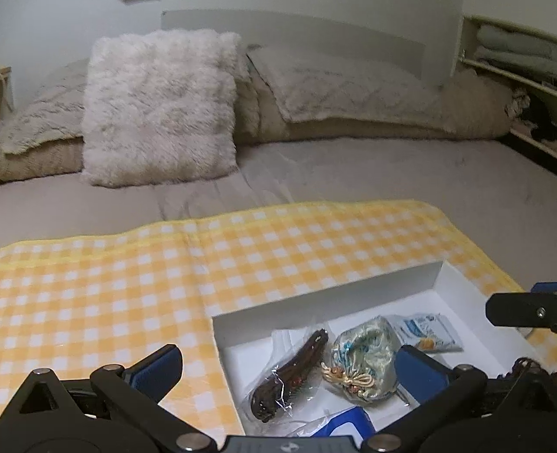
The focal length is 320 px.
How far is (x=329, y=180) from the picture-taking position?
2.274 ft

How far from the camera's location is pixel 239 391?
0.276m

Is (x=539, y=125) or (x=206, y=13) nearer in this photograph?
(x=206, y=13)

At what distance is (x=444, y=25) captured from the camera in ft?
4.010

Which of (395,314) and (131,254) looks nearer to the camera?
(395,314)

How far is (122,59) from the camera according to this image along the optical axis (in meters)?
0.583

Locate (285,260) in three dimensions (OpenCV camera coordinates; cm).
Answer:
(1.0, 4.7, 45.3)

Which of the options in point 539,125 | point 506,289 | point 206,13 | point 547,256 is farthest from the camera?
point 539,125

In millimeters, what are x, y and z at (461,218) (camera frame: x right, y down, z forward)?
(387, -28, 609)

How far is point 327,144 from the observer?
0.904m

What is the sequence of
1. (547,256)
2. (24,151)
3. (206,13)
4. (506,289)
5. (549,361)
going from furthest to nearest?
(206,13) → (24,151) → (547,256) → (506,289) → (549,361)

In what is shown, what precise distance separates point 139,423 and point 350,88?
3.306 feet

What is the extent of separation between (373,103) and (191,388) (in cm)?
93.5

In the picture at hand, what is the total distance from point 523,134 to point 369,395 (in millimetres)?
1463

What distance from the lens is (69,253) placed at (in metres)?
0.431

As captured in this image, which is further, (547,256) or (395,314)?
(547,256)

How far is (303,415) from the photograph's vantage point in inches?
10.08

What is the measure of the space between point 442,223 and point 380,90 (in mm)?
580

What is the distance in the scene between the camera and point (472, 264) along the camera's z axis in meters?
0.477

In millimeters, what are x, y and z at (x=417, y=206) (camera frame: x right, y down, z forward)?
(283, -47, 622)

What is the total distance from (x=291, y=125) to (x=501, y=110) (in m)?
1.048

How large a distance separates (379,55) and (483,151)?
0.598 m

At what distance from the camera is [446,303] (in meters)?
0.390
